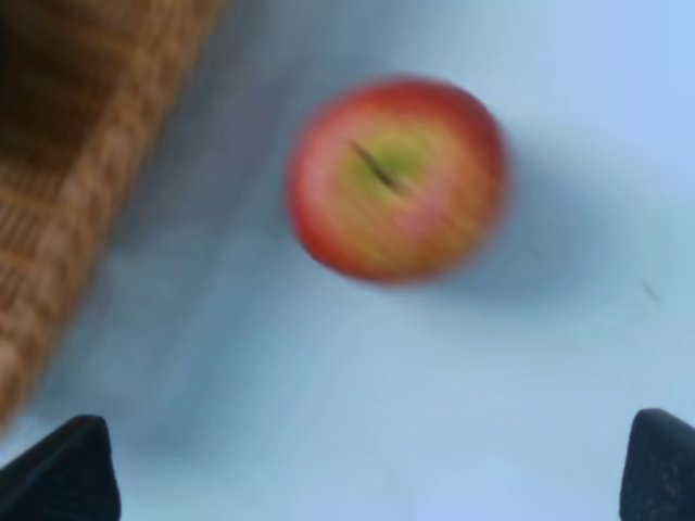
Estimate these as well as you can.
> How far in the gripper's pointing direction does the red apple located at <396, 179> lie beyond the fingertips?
about 118 mm
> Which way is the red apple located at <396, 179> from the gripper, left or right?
right
